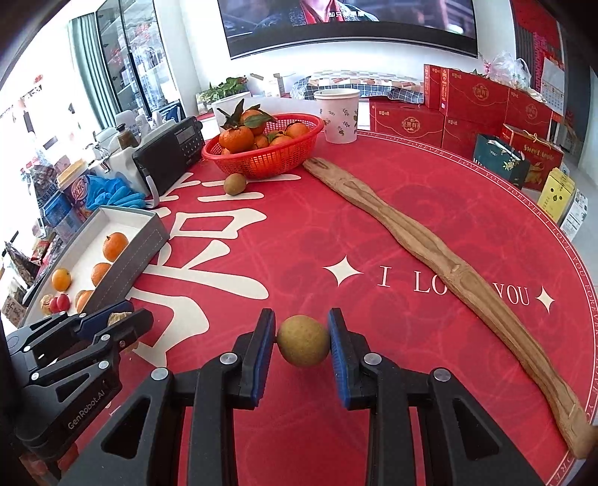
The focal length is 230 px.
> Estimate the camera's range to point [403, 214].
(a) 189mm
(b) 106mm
(a) 189mm
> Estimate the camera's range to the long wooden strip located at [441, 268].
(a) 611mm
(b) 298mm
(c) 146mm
(c) 146mm
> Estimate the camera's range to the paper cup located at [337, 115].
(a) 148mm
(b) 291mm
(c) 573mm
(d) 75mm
(b) 291mm
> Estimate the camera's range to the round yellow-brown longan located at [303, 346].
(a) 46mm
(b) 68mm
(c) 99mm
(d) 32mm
(c) 99mm
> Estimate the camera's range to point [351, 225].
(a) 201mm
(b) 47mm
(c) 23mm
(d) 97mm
(a) 201mm
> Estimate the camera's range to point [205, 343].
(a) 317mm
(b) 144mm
(b) 144mm
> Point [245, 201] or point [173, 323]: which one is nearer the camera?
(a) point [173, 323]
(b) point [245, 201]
(a) point [173, 323]
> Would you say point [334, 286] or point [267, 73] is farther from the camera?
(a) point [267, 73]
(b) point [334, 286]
(a) point [267, 73]
